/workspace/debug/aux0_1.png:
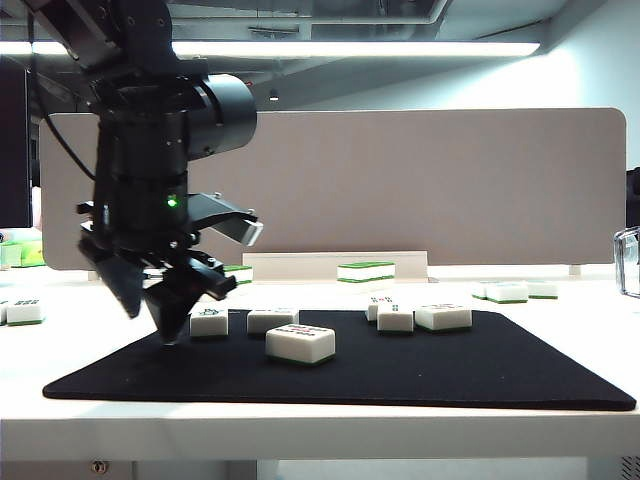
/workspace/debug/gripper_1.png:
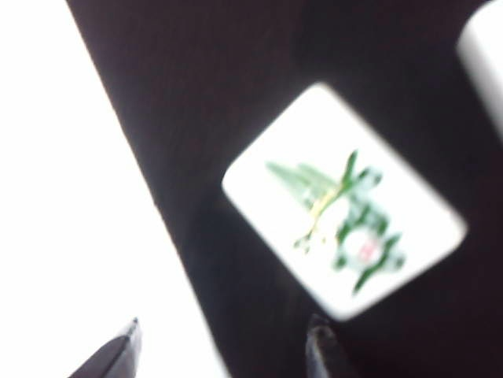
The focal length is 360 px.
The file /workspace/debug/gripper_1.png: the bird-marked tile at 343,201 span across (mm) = 42
